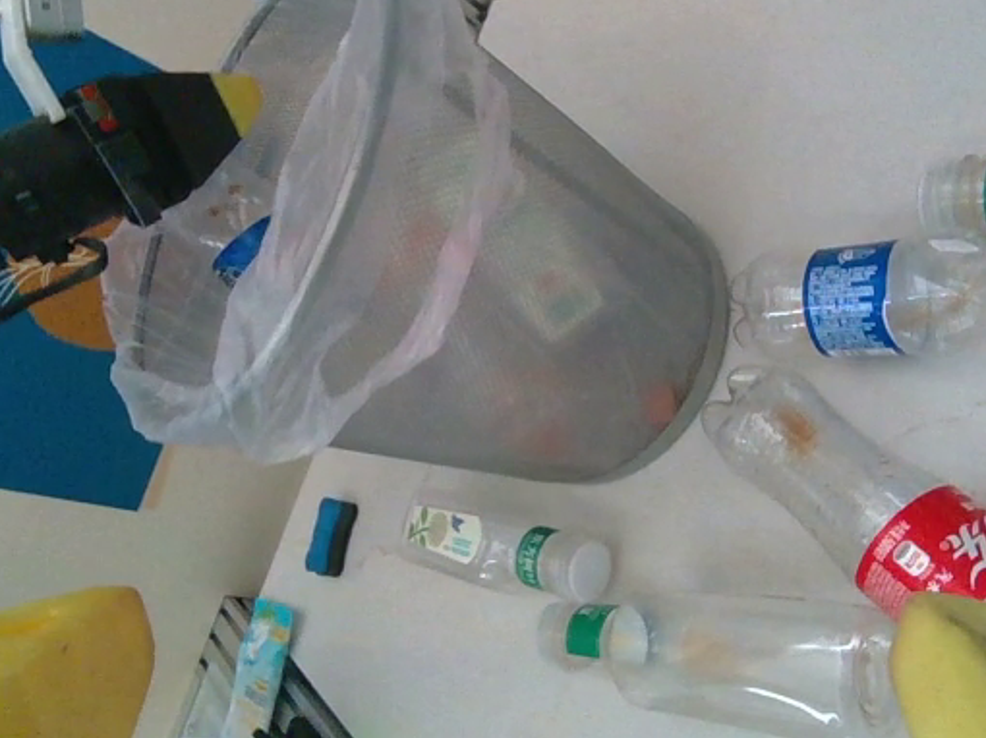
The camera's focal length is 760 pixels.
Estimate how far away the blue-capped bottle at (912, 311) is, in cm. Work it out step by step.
True size ≈ 5.5 cm
Opposite edges: (906, 241), (917, 354)
Apparent size = √((917 − 906)² + (354 − 241)²) = 114 px
Distance from the camera = focal length × true size ÷ apparent size = 760 × 5.5 ÷ 114 = 36.7 cm
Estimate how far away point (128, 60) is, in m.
0.685
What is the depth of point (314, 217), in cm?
30.6
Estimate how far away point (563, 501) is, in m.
0.534
